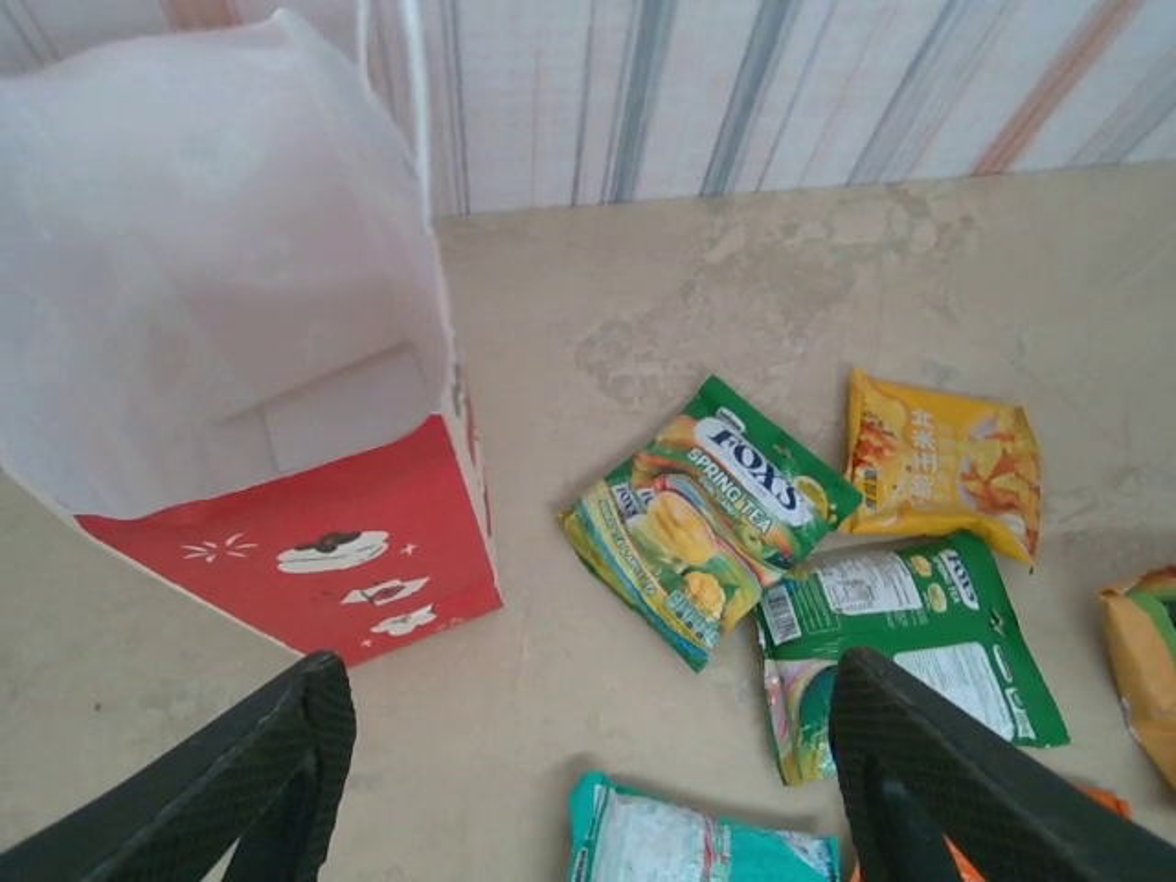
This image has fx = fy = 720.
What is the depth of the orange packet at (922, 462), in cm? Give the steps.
Physical size ≈ 14.0 cm
Edges: (848, 450), (1038, 483)
Size in the image = √((1038 − 848)² + (483 − 450)²) = 193 px
Depth = focal length × physical size ÷ size in the image = 720 × 14.0 ÷ 193 = 52.2 cm
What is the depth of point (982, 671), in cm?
43.0
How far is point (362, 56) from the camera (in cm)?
44.2
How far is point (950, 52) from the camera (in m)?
0.523
